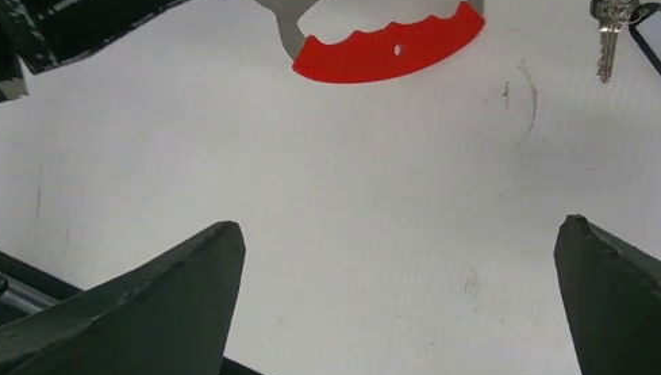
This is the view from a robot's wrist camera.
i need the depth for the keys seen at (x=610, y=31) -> ~29.3 centimeters.
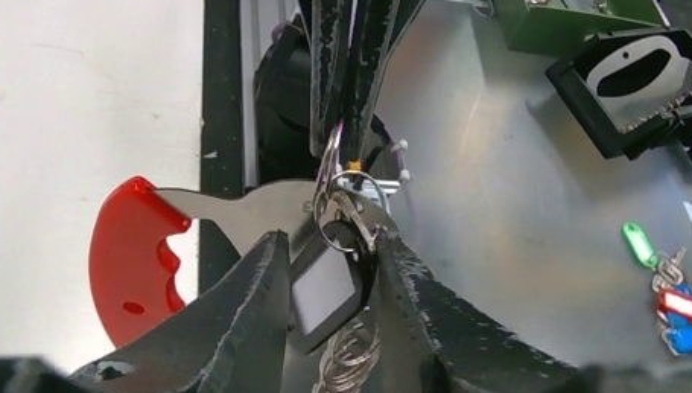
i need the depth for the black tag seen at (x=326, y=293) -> ~15.6 centimeters.
